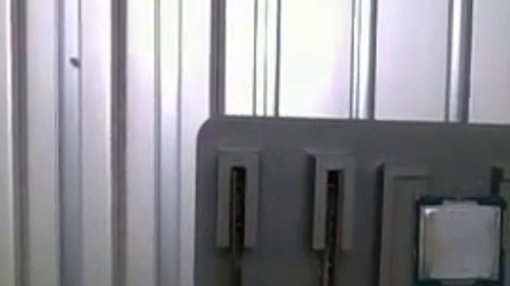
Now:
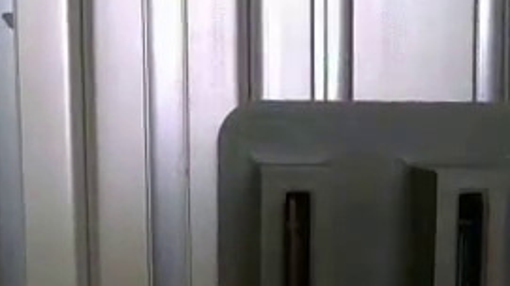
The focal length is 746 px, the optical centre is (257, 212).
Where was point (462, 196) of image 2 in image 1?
[330, 171]
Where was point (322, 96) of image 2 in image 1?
[259, 115]
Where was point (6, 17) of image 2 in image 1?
[73, 61]
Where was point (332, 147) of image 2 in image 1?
[262, 142]
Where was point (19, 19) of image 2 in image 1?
[82, 63]
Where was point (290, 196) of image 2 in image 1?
[234, 169]
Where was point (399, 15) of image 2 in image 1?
[306, 65]
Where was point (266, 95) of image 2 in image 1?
[226, 110]
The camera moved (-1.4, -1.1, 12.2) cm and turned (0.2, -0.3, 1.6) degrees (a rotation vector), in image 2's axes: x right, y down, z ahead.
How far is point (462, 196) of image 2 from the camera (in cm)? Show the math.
Match in image 1: (330, 171)
Lens distortion: small
Corrected for the turn = (330, 171) rotated by (-0.2, 0.3, -1.6) degrees = (333, 172)
Parallax in x = 333 - 462 = -129 px
Pixels from centre = 333 - 257 = 76 px
Depth = (focal length * move right - pixels from centre * move ahead) / parallax = (746 * (-1.4) - 76 * 12.2) / (-129) = (-1044.4 - 927.2) / (-129) = -1971.6 / (-129) = 15.3 cm
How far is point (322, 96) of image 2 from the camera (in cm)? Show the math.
Match in image 1: (259, 115)
Lens distortion: small
Corrected for the turn = (259, 115) rotated by (-0.2, 0.3, -1.6) degrees = (260, 118)
Parallax in x = 260 - 322 = -62 px
Pixels from centre = 260 - 257 = 3 px
Depth = (focal length * move right - pixels from centre * move ahead) / parallax = (746 * (-1.4) - 3 * 12.2) / (-62) = (-1044.4 - 36.6) / (-62) = -1081 / (-62) = 17.4 cm
